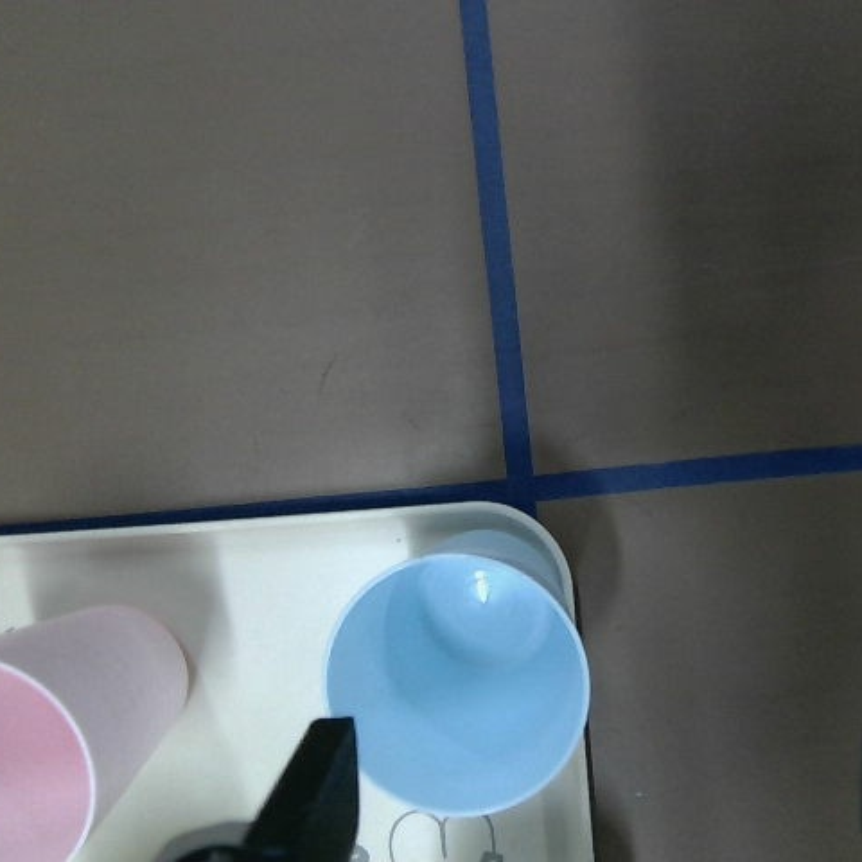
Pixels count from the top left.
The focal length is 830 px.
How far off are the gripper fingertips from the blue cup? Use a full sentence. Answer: The gap from the gripper tips to the blue cup is around 13 cm.
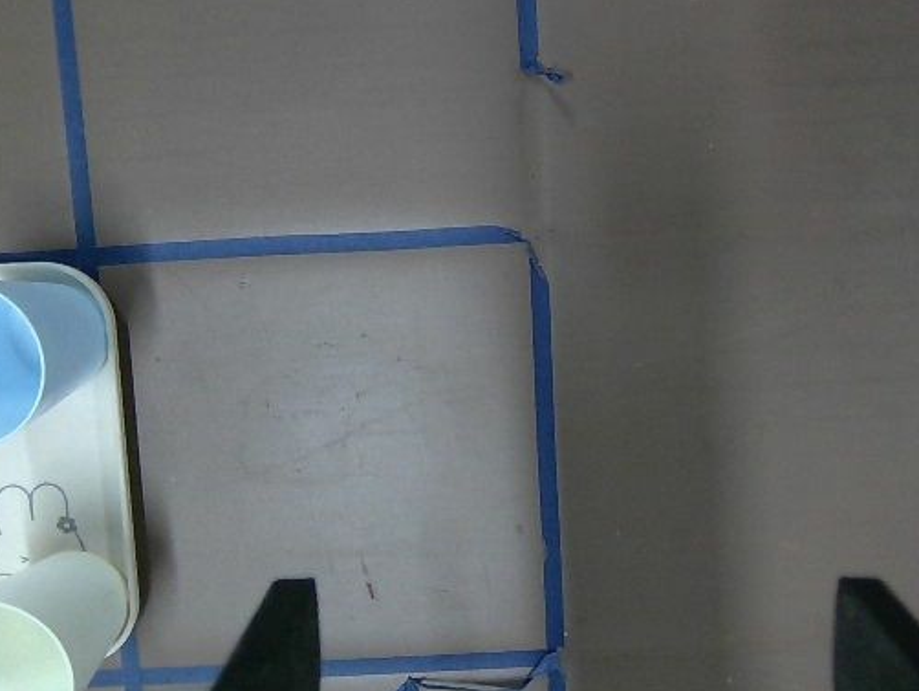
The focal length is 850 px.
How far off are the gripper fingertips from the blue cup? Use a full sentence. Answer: The gap from the gripper tips to the blue cup is around 41 cm.
